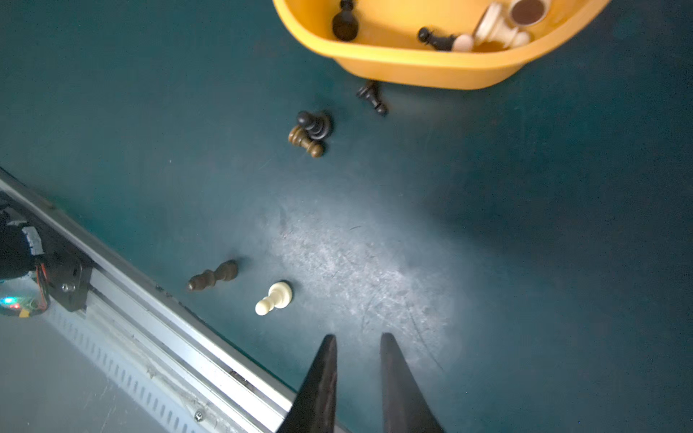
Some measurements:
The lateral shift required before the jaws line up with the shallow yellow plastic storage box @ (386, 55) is 0.7 inches right.
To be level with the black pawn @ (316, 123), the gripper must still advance 5.3 inches.
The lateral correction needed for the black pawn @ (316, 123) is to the left.
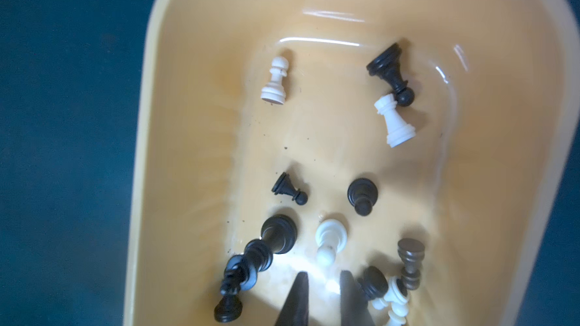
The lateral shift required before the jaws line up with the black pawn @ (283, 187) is 0.9 inches left.
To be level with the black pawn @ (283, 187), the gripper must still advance 2.3 inches.
